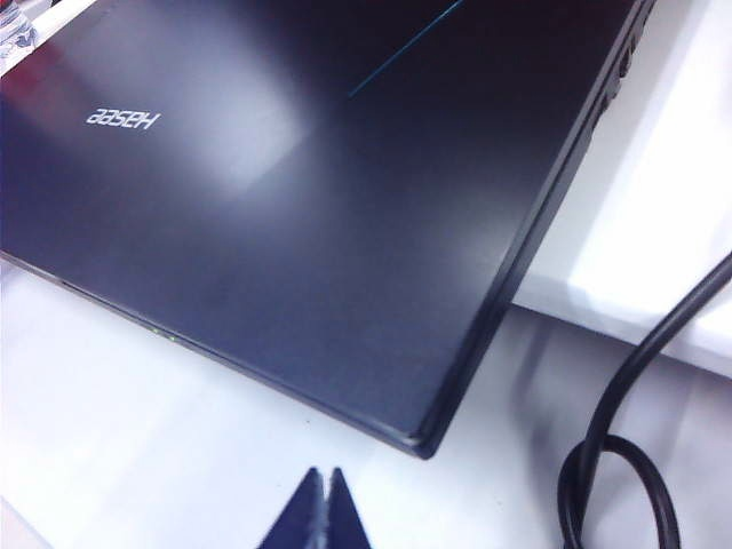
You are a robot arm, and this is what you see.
From the camera, how far is point [294, 167]? Roughly is fine. -> 168 millimetres
Check which of point [108, 477] and point [384, 312] is farther from the camera. -> point [108, 477]
With point [557, 177] as zero, what's the depth of point [358, 152]? Roughly is fine. -> 25 millimetres
Give an estimate of the distance between point [191, 230] and point [294, 167]. Roughly is fine. -> 38 millimetres
What's the depth to point [191, 230]? Roughly is fine. -> 165 millimetres
So is point [375, 430] further from the camera than 200 millimetres, would you say? -> no
